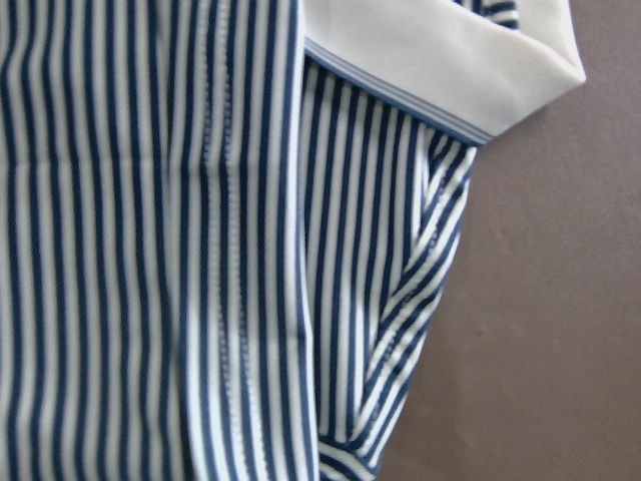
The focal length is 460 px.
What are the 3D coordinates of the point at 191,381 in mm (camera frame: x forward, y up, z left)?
(142, -44, 40)

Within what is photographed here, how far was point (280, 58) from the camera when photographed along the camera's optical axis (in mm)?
142

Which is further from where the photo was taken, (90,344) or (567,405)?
(567,405)

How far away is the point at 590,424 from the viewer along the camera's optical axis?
6.76 inches

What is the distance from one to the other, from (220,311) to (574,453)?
140 millimetres

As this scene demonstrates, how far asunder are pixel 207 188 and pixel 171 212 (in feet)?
0.044

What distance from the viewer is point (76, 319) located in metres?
0.145

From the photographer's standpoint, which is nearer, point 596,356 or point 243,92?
point 243,92

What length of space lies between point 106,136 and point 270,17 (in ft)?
0.204

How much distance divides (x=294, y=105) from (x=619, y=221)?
0.128m

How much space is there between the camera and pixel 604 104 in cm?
17.2

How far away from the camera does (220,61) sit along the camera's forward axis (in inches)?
5.57

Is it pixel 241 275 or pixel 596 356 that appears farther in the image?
pixel 596 356

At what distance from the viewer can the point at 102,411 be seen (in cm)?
14.4

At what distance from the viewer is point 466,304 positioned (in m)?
0.166

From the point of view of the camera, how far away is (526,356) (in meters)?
0.169

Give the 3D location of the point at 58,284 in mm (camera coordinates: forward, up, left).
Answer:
(144, -14, 82)

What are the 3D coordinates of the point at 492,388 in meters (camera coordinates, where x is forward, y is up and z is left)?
(0.167, -0.054, -0.062)

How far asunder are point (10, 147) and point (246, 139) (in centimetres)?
7.3

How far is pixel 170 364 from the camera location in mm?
145

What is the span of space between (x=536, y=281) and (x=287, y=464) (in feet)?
0.352
